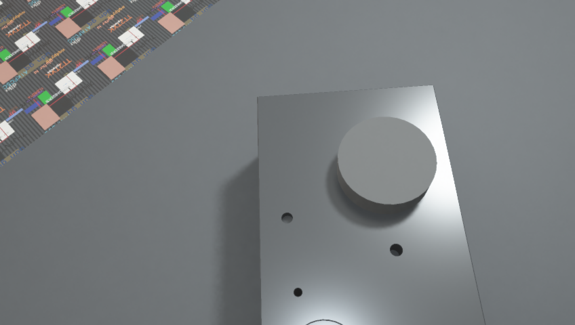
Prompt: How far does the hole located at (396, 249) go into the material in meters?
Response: About 0.011 metres

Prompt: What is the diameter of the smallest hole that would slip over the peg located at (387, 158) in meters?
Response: About 0.049 metres

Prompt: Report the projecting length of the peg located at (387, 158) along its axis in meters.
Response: About 0.014 metres

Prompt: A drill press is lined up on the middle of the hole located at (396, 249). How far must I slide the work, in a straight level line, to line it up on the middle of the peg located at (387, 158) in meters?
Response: About 0.043 metres

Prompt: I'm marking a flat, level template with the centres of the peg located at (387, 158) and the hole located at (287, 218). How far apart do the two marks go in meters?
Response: About 0.057 metres

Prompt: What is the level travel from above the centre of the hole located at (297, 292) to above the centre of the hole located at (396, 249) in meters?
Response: About 0.052 metres

